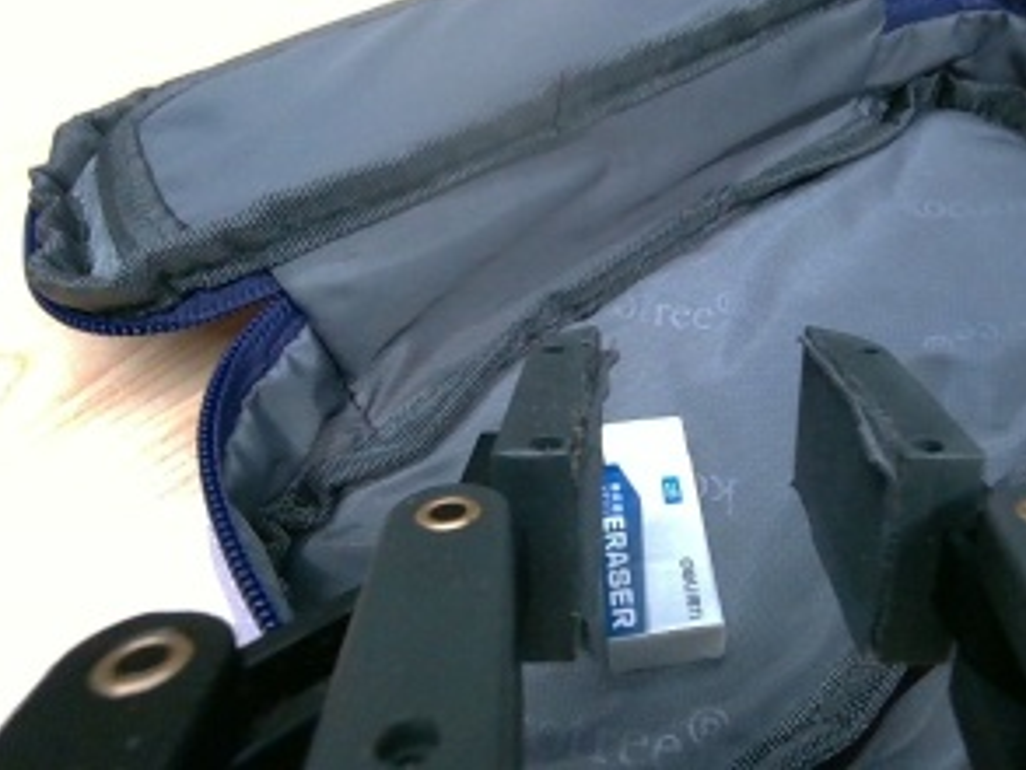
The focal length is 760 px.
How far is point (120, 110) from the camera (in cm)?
18.0
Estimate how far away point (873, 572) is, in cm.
8.0
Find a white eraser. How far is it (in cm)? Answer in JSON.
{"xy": [660, 544], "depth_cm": 12.7}
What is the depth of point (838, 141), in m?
0.194
